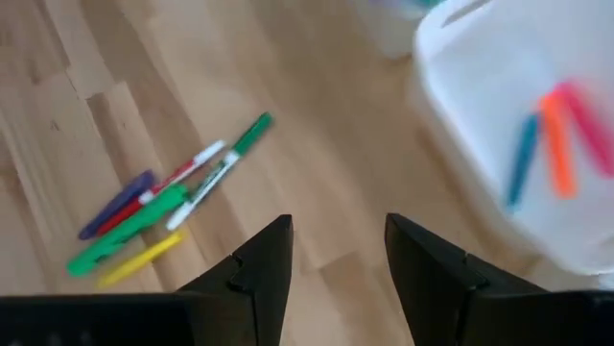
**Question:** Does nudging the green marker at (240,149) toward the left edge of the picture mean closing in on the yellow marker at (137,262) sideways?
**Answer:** yes

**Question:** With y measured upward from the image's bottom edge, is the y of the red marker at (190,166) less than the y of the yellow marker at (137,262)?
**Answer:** no

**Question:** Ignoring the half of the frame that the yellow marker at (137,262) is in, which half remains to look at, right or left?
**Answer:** right

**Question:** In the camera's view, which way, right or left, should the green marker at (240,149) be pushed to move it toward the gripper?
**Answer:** right

